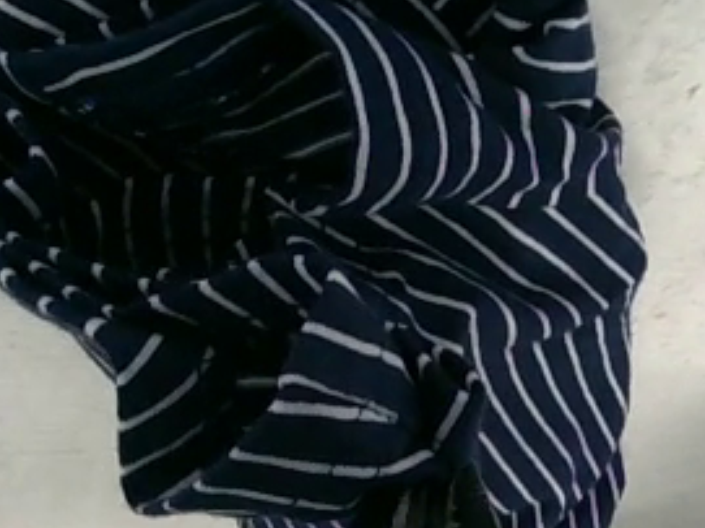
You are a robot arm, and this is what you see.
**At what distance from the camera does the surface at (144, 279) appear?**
about 163 millimeters

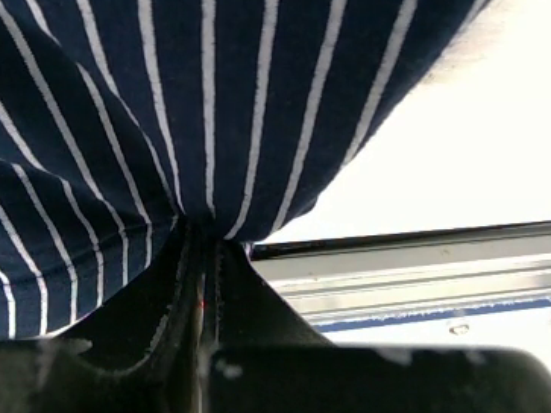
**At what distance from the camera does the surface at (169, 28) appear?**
about 84 millimeters

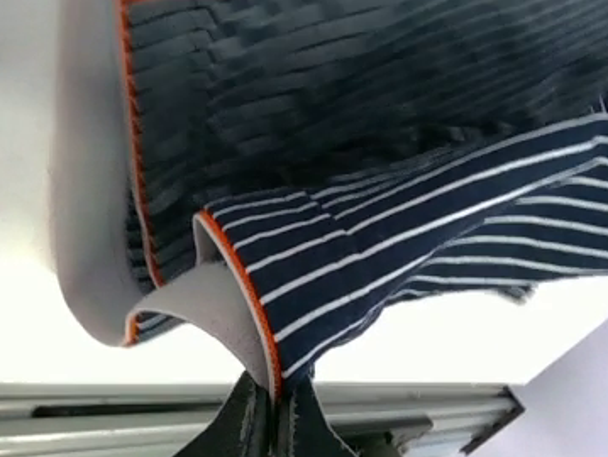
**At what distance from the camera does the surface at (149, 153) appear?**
about 195 millimeters

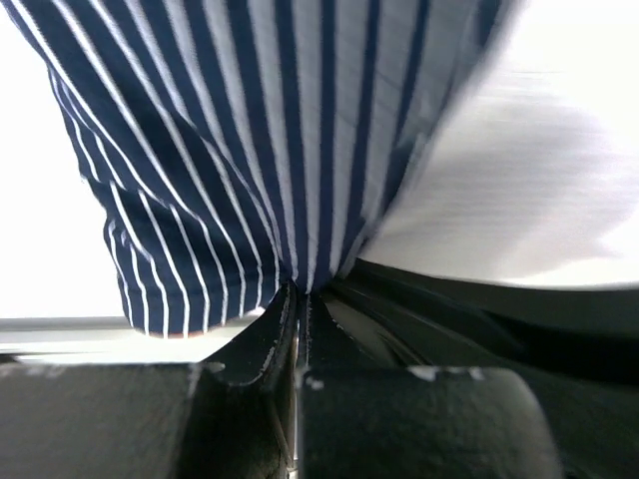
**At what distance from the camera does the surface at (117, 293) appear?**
about 175 millimeters

